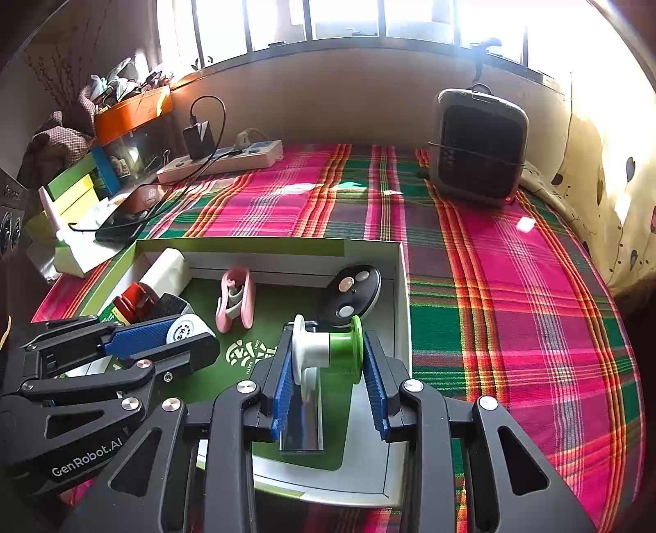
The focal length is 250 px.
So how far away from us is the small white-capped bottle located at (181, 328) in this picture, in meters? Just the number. 0.128
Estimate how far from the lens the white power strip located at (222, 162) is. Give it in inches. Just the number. 14.5
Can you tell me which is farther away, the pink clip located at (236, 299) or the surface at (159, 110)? surface at (159, 110)
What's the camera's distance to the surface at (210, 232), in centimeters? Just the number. 24.9
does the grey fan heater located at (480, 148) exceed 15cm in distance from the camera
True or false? True.
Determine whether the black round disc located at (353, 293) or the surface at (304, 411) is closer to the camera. surface at (304, 411)
